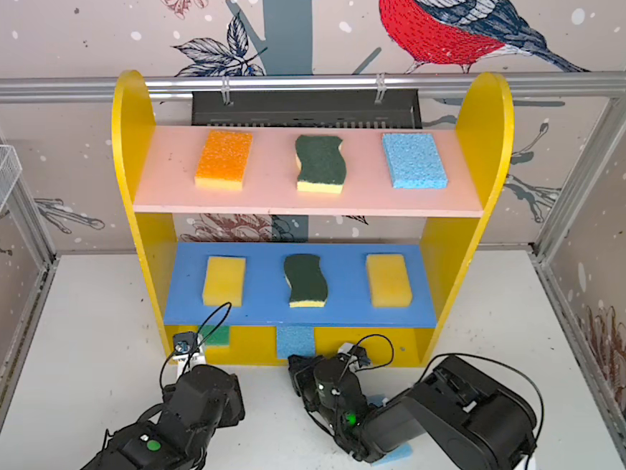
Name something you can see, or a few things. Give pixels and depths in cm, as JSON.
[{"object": "yellow sponge front", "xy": [391, 283], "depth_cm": 96.2}]
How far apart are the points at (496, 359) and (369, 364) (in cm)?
36.7
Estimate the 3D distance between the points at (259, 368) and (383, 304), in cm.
27.3
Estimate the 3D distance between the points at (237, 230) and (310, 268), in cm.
32.4
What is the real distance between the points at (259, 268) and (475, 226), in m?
0.41
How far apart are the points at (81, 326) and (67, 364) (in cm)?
9.7
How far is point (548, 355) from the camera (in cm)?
105.6
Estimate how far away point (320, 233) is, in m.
1.25
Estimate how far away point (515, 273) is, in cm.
119.9
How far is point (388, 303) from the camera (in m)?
0.94
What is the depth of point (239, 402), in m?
0.77
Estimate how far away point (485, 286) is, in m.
1.17
